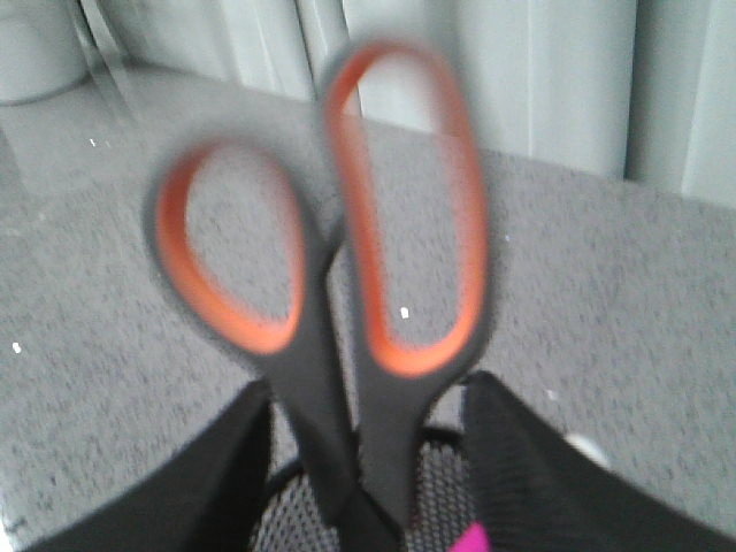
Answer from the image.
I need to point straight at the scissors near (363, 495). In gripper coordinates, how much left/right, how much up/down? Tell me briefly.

Move 3 mm to the left and 34 mm down.

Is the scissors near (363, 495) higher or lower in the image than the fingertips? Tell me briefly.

In the image, the scissors near (363, 495) appears lower than the fingertips.

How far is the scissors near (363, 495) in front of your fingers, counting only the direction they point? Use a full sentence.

Along where the gripper points, the separation between its tips and the scissors near (363, 495) is 15 mm.

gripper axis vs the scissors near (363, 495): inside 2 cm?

nope

